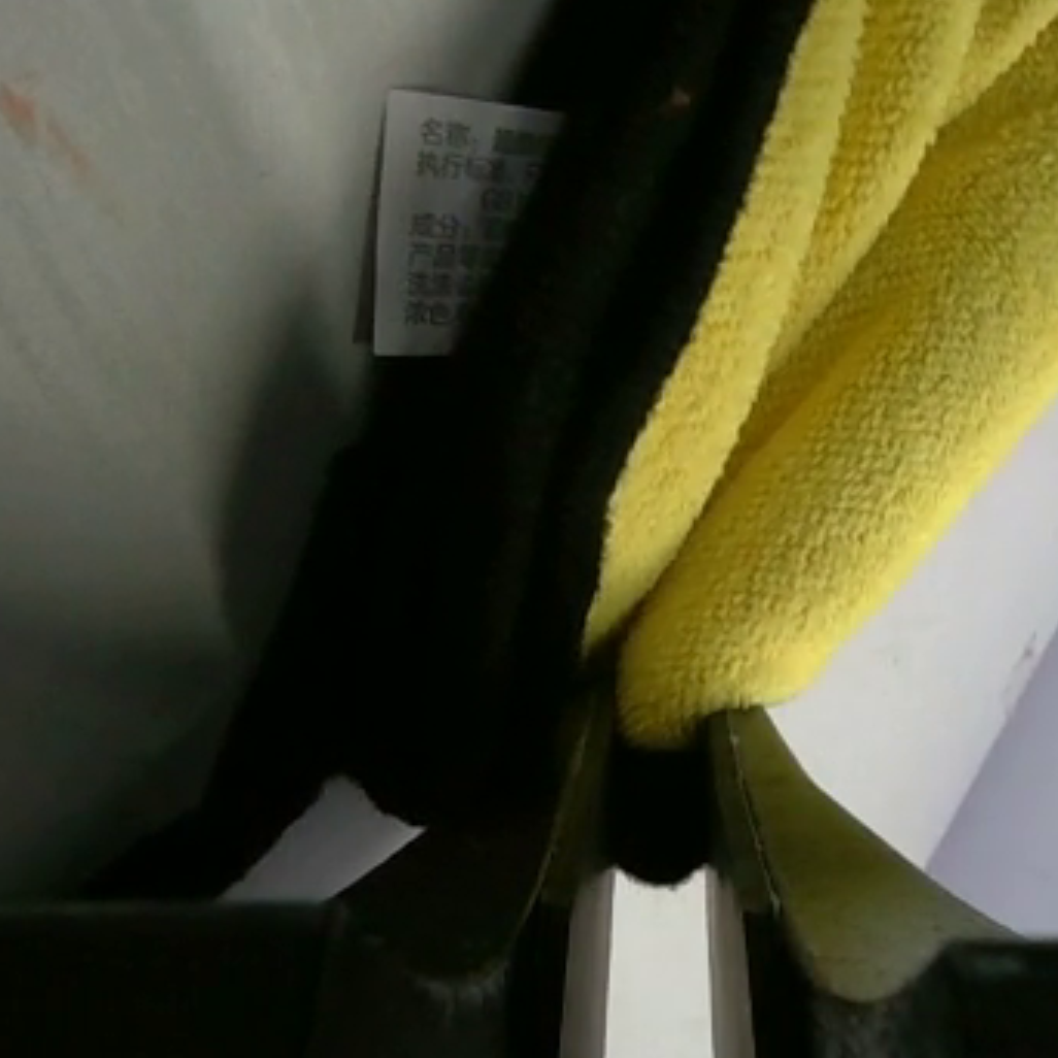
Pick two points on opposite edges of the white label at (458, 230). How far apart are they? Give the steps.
Physical span ≈ 2.0 cm
Edges: (442, 353), (475, 101)
Apparent span = √((475 − 442)² + (353 − 101)²) = 254 px
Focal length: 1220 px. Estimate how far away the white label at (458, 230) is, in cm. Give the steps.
Depth = focal length × physical span ÷ apparent span = 1220 × 2.0 ÷ 254 = 9.6 cm
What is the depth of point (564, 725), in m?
0.121
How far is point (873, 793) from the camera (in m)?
0.429
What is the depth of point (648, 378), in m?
0.103
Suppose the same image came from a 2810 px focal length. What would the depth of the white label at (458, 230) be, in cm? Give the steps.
Depth = focal length × physical span ÷ apparent span = 2810 × 2.0 ÷ 254 = 22.1 cm
